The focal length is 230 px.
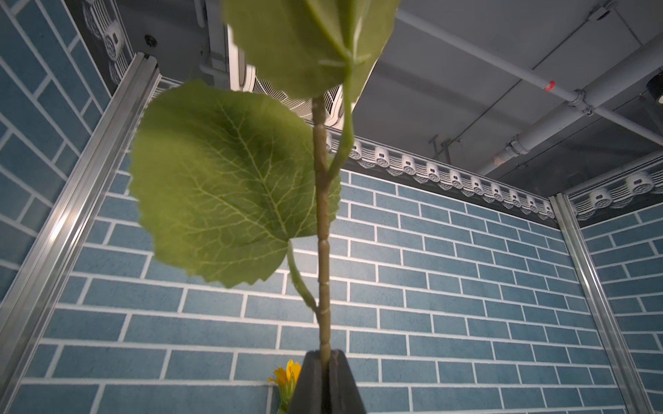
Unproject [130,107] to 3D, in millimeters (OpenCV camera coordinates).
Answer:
(-344, -190, 413)

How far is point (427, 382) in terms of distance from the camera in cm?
43.1

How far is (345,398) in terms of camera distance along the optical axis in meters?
0.066

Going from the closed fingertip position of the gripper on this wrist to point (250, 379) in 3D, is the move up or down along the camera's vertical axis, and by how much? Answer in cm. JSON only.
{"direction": "down", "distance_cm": 17.3}

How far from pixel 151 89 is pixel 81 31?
5.19 inches

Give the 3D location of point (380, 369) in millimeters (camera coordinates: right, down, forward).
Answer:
(101, 247, 413)

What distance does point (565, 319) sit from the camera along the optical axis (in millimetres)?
609

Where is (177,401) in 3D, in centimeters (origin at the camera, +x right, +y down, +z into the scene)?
(-20.0, 23.0, 31.6)

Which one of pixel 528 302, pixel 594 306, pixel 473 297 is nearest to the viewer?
pixel 473 297

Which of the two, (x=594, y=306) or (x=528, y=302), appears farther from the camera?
(x=594, y=306)

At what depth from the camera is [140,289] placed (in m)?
0.346

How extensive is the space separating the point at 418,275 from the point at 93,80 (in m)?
0.661

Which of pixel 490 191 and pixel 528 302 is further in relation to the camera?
pixel 490 191

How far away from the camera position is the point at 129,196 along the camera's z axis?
38.6cm

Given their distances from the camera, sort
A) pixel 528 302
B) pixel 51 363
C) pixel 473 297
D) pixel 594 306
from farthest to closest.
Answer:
pixel 594 306, pixel 528 302, pixel 473 297, pixel 51 363

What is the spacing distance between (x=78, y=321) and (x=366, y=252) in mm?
459

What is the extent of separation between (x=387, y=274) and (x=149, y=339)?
1.349ft

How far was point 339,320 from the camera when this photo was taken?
420mm

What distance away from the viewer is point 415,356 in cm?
44.1

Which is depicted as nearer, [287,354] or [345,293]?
[287,354]

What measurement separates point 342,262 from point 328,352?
377mm

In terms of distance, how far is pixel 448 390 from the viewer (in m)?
0.439

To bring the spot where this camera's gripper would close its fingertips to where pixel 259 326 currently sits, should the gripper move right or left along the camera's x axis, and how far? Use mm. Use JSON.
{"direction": "left", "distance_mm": 105}

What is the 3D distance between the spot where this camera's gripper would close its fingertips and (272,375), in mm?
327

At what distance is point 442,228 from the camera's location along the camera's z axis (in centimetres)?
57.5

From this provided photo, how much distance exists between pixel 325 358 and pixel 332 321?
14.43 inches

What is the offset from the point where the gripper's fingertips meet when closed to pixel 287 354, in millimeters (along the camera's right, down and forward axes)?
(-59, 151, 281)
